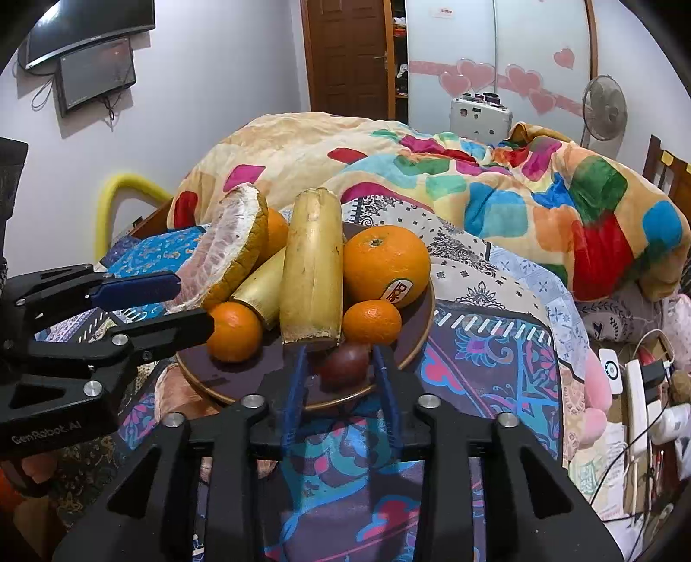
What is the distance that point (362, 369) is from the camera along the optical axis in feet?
0.430

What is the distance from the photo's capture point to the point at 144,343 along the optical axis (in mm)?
86

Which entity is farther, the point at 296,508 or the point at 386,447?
the point at 386,447

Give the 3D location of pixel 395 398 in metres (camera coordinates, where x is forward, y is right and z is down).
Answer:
(0.080, 0.019, 0.036)

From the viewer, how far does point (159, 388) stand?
13.4 centimetres

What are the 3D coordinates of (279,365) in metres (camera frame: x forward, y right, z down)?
(0.156, -0.036, 0.048)

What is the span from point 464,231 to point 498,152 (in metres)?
0.638

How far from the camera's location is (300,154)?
53.5cm

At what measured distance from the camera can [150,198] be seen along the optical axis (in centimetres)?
107.5

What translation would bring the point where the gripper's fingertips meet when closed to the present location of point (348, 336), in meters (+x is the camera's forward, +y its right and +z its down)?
(0.015, 0.005, -0.009)

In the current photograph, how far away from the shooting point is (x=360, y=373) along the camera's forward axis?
0.131m

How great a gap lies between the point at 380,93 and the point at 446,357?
2.544 metres

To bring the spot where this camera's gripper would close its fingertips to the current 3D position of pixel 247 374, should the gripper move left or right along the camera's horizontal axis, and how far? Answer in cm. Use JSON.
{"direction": "left", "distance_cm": 5.5}

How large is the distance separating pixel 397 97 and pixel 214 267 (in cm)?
194.8

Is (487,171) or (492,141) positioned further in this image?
(492,141)

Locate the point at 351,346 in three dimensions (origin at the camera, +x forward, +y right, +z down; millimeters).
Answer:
(138, 7, 31)

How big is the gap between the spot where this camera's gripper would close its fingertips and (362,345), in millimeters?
16

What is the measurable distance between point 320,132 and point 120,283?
72.3 cm

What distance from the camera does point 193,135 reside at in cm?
122.2

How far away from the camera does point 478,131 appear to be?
3.838 ft

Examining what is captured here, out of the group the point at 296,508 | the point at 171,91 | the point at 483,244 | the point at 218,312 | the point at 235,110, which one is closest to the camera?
the point at 296,508

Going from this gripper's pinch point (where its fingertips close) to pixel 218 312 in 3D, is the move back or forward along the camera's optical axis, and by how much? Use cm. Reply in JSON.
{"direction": "forward", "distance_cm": 2.0}

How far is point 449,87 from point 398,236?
6.167 ft

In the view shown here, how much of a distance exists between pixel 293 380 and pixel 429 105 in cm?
198.2

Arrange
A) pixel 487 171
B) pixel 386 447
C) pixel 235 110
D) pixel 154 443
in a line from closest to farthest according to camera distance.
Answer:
pixel 154 443 → pixel 386 447 → pixel 487 171 → pixel 235 110

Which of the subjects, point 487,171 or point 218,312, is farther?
point 487,171

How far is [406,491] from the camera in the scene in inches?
3.98
